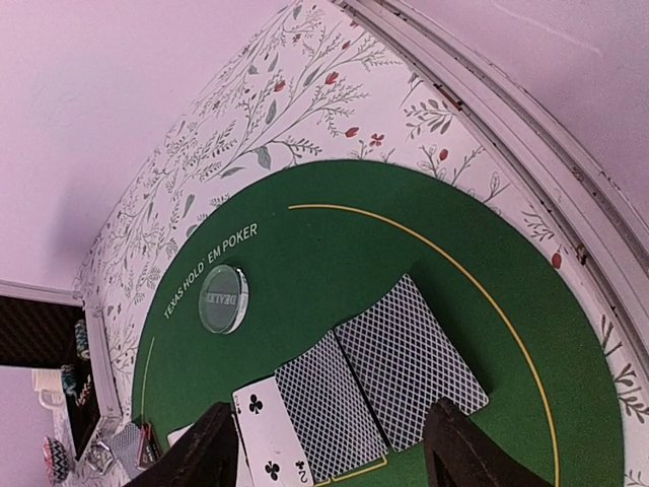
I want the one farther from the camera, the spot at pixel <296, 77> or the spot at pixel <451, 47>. The spot at pixel <296, 77>
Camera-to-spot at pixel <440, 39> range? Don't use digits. Twenty-nine centimetres
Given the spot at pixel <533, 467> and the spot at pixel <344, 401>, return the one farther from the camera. The spot at pixel <344, 401>
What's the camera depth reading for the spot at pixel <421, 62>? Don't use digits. Twenty-seven centimetres
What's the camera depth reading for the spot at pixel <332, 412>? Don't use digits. Twenty centimetres
